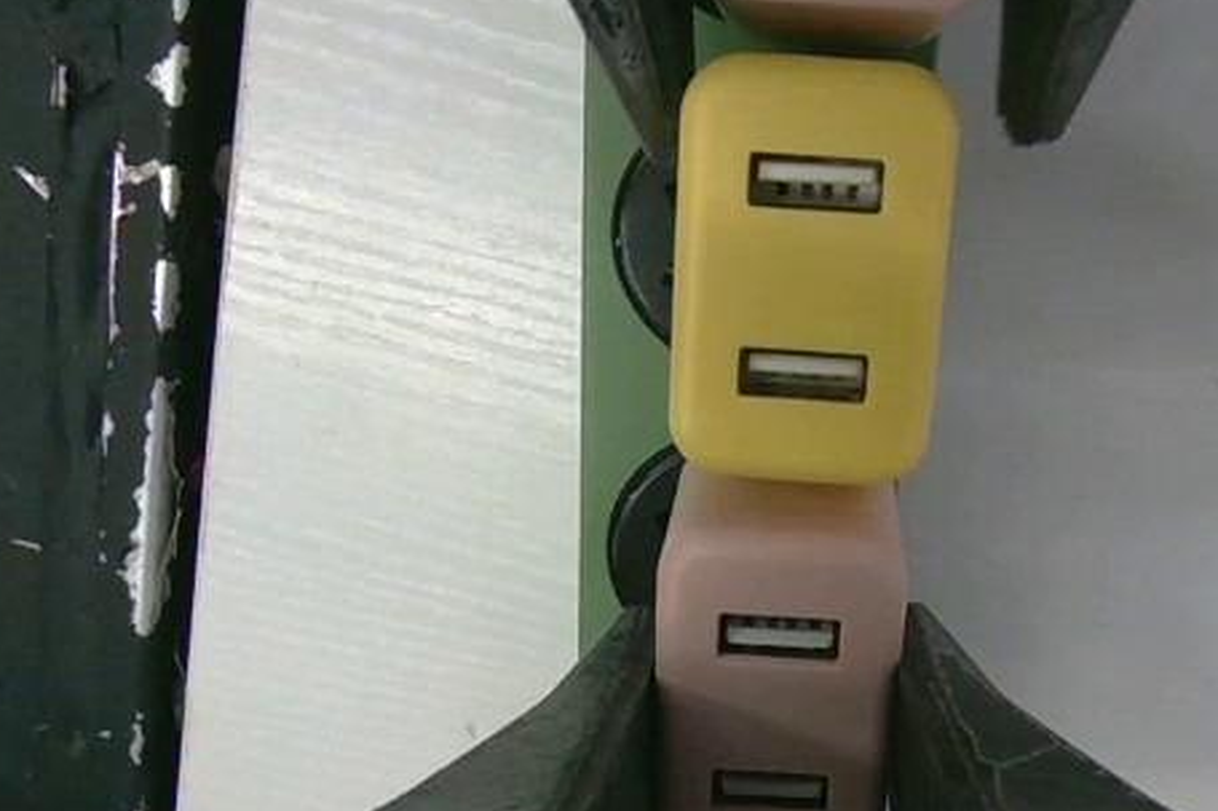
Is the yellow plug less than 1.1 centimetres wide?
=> No.
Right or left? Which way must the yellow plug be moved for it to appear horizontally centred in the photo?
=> Left.
